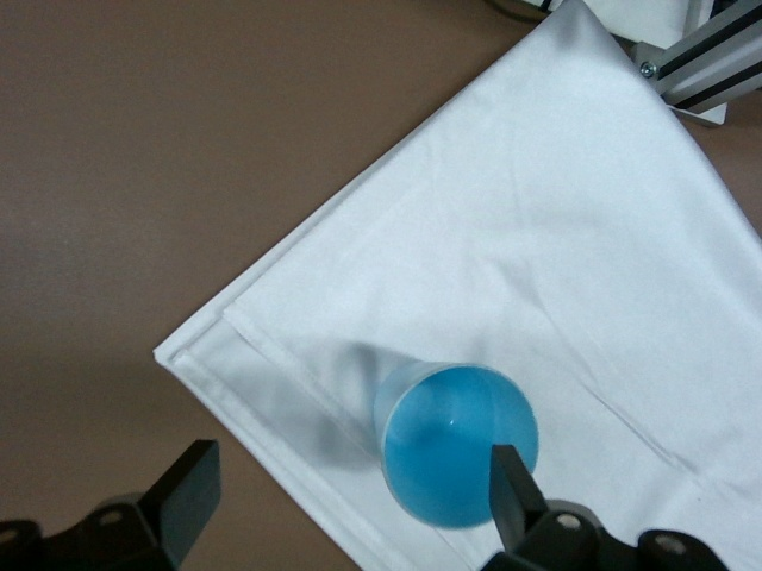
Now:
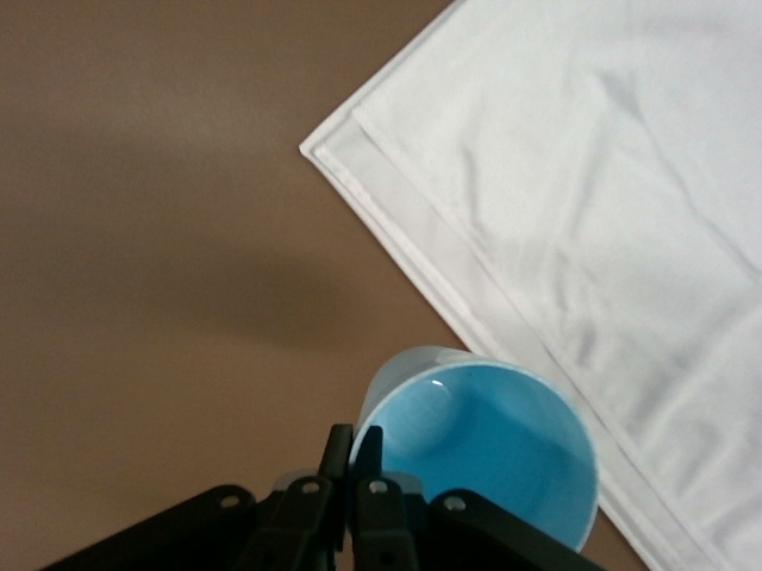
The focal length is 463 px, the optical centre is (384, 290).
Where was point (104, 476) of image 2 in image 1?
out of view
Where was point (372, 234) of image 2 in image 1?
[253, 458]
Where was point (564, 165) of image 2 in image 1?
[473, 359]
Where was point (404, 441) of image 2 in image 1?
out of view
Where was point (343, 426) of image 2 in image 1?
on the gripper
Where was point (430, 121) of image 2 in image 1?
[321, 318]
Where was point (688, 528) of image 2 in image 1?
out of view
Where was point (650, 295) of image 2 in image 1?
[575, 491]
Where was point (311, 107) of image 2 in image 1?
[170, 306]
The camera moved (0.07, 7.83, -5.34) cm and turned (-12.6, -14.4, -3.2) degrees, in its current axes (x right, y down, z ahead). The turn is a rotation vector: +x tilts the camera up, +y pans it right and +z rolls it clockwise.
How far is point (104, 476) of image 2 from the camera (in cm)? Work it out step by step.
Same point in image 1: out of view, so can't triangulate
Depth by eye ~ 40.4 cm
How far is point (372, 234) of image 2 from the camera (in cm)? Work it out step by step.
Same point in image 1: (253, 458)
Lens distortion: small
Without the rotation = (253, 458) rotated by (12.6, 14.4, 3.2) degrees = (371, 341)
Disparity in y = 341 - 234 = 107 px
Pixels from centre = 341 - 290 = 51 px
Depth = (focal length * move down - pixels from centre * move ahead) / disparity = (463 * 7.83 - 51 * (-5.34)) / 107 = (3625.29 - (-272.34)) / 107 = 3897.63 / 107 = 36.4 cm
